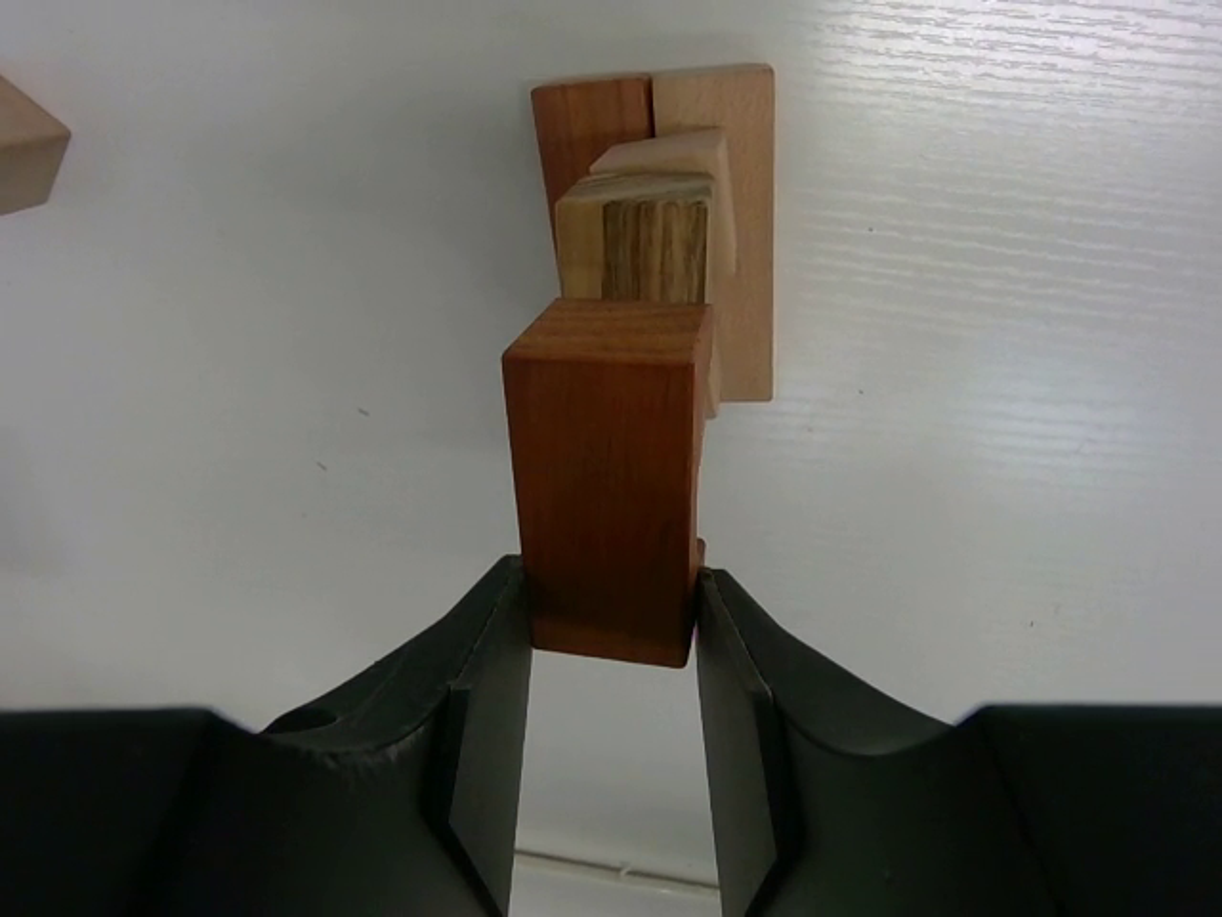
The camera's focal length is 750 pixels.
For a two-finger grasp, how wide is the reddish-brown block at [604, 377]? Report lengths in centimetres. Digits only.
2.9
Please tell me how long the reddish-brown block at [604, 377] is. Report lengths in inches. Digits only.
2.5
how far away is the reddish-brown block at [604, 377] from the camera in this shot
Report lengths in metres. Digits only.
0.110
